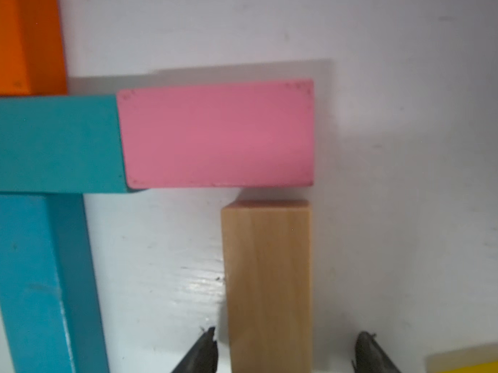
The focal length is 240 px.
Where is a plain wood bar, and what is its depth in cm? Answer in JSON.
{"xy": [267, 292], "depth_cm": 8.2}
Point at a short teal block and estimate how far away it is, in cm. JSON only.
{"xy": [41, 142], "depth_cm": 7.8}
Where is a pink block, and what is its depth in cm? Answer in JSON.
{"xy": [216, 134], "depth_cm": 7.3}
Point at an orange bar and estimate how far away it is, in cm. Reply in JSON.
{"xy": [3, 41], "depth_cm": 7.4}
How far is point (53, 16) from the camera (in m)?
0.079
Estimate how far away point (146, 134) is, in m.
0.075
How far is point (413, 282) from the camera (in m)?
0.091
